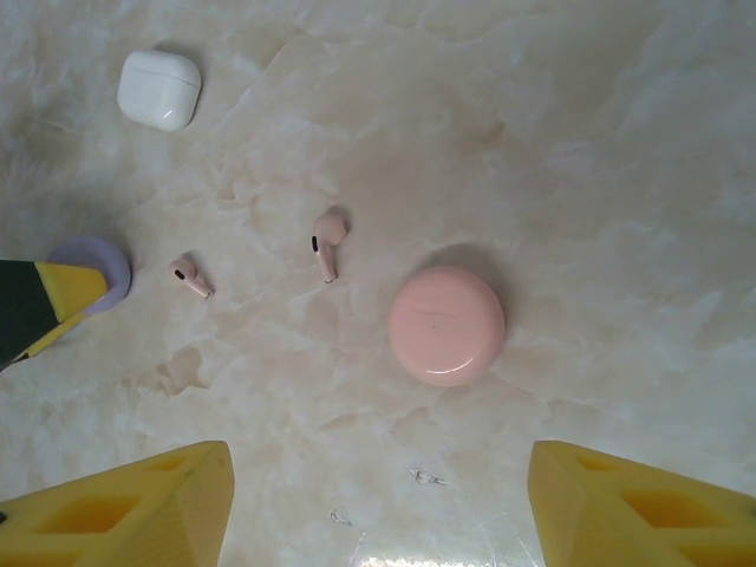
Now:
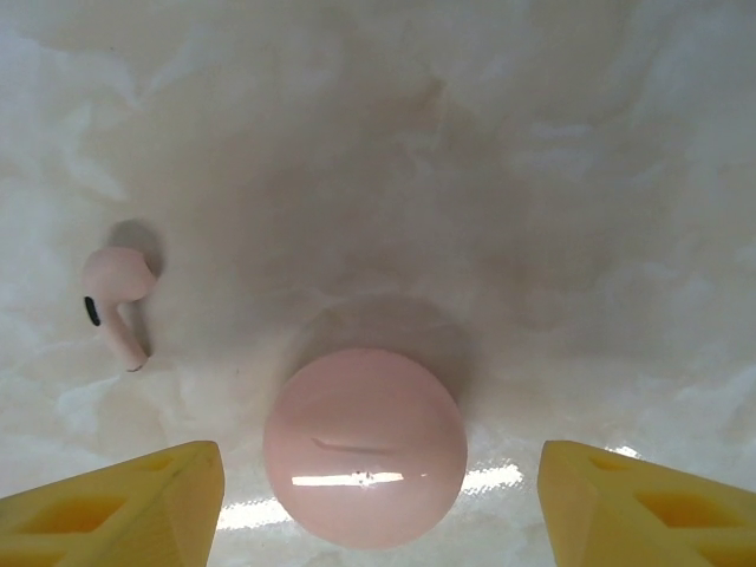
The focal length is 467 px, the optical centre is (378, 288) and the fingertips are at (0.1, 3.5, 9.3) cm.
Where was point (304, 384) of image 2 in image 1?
[413, 284]
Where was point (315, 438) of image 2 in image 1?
[414, 308]
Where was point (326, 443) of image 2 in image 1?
[419, 310]
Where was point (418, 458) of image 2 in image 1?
[471, 321]
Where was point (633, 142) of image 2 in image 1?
[620, 148]
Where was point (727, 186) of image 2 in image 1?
[684, 172]
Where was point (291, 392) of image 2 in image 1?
[405, 289]
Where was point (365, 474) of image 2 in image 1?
[439, 327]
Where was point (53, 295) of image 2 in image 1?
[296, 244]
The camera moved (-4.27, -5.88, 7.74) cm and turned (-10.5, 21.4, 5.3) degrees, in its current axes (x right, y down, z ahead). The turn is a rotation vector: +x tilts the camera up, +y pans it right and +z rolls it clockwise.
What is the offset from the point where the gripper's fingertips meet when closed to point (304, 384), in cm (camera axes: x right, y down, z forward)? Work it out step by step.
Match in image 1: (413, 284)
Lens distortion: small
With the camera's turn undone = (413, 284) rotated by (10.5, -21.4, -5.3) degrees = (228, 199)
Parallax in y = 199 - 384 = -185 px
Pixels from centre = 199 - 288 = -89 px
Depth = (focal length × move down - pixels from centre × move ahead) / parallax = (467 × (-5.88) - (-89) × 7.74) / (-185) = (-2745.96 - (-688.86)) / (-185) = -2057.1 / (-185) = 11.1 cm
Right of the camera = (x - centre x) × depth / focal length = (304 - 378) × 11.1 / 467 = -1.8 cm
Down from the camera = (y - centre y) × depth / focal length = (384 - 288) × 11.1 / 467 = 2.3 cm
Offset = (right, down, depth) - fingertips = (-1.8, 2.3, 11.1) - (0.1, 3.5, 9.3) = (-1.9, -1.2, 1.8) cm
Between the fingers? no
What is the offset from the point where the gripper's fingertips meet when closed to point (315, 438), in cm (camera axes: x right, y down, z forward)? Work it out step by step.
Match in image 1: (414, 308)
Lens distortion: small
With the camera's turn undone = (414, 308) rotated by (10.5, -21.4, -5.3) degrees = (232, 225)
Parallax in y = 225 - 438 = -213 px
Pixels from centre = 225 - 288 = -63 px
Depth = (focal length × move down - pixels from centre × move ahead) / parallax = (467 × (-5.88) - (-63) × 7.74) / (-213) = (-2745.96 - (-487.62)) / (-213) = -2258.34 / (-213) = 10.6 cm
Right of the camera = (x - centre x) × depth / focal length = (315 - 378) × 10.6 / 467 = -1.4 cm
Down from the camera = (y - centre y) × depth / focal length = (438 - 288) × 10.6 / 467 = 3.4 cm
Offset = (right, down, depth) - fingertips = (-1.4, 3.4, 10.6) - (0.1, 3.5, 9.3) = (-1.5, -0.1, 1.3) cm
Between the fingers? maybe
